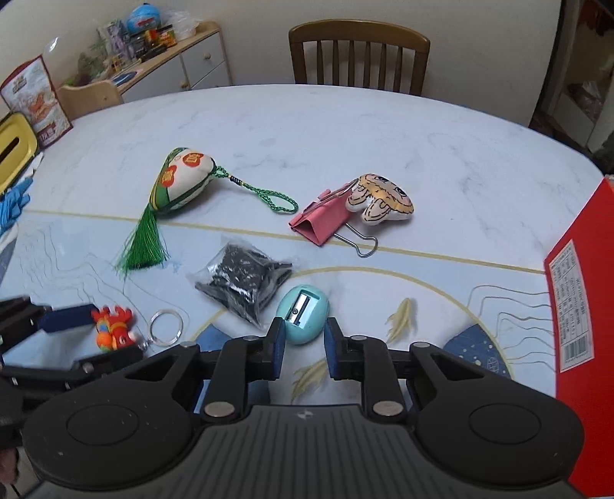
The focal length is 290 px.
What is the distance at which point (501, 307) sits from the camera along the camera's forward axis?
18.0cm

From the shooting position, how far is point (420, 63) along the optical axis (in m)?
0.69

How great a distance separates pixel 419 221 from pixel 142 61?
2.969ft

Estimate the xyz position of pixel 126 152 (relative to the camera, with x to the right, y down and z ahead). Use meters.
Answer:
(-0.262, -0.153, 0.344)

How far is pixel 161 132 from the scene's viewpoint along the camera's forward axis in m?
0.36

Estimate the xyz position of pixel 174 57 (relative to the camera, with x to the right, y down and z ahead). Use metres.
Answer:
(-0.378, -0.582, 0.627)

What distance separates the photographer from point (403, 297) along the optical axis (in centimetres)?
19.4

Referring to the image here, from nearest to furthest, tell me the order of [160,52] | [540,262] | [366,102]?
[540,262], [366,102], [160,52]

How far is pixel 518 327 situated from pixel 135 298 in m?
0.31

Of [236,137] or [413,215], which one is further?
[236,137]

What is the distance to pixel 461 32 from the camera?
25.82 inches

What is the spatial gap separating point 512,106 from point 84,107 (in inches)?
57.23

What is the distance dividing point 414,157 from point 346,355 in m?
0.25

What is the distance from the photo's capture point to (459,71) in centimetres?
78.7

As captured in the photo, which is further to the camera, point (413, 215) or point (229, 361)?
point (413, 215)

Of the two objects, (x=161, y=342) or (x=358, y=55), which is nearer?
(x=161, y=342)

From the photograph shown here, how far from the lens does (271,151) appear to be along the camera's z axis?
29.9 cm

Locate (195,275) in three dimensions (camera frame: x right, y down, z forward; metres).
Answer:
(-0.086, 0.015, 0.216)

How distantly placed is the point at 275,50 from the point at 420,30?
53.8 centimetres

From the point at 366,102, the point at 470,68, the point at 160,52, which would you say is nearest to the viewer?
the point at 366,102

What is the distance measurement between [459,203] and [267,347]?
0.23 metres

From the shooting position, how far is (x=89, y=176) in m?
0.32

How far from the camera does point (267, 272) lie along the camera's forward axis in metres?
0.19
